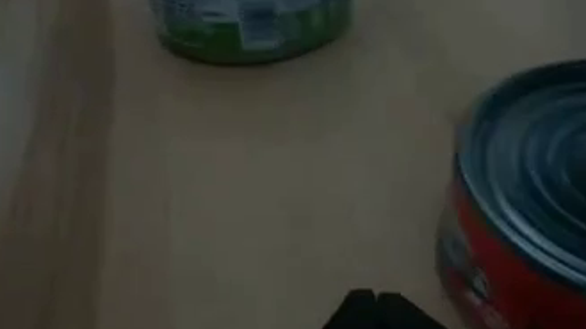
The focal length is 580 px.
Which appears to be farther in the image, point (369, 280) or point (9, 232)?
point (9, 232)

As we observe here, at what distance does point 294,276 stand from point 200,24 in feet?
0.35

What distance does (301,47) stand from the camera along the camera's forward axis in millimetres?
220

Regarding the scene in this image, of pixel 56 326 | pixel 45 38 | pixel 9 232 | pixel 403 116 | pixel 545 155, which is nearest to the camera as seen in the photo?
pixel 545 155

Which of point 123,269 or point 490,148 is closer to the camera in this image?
point 490,148

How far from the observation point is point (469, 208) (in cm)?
11.0

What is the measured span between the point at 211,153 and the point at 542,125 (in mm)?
101

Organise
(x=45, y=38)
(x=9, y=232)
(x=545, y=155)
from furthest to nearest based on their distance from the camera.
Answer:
(x=45, y=38), (x=9, y=232), (x=545, y=155)

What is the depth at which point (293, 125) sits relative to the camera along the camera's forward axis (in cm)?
19.2

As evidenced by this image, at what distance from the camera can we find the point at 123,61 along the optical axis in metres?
0.23

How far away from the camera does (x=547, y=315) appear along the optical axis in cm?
10.0

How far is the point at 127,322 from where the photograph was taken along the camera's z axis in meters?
0.14

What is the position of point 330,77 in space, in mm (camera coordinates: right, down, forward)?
(14, -31, 212)

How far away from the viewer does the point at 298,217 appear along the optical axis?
0.16m

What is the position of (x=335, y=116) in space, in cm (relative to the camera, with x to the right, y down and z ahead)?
(1.5, -1.6, 19.4)

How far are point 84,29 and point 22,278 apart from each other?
134mm

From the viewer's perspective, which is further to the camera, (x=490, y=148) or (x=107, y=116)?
(x=107, y=116)

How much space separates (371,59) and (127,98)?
0.293 ft

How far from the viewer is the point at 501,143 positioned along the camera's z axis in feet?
0.39

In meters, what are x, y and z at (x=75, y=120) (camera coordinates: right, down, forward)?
(-0.074, -0.015, 0.205)

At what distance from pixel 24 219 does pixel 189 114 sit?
0.06m

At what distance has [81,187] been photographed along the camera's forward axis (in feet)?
0.58

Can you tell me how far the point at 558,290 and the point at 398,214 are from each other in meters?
0.06
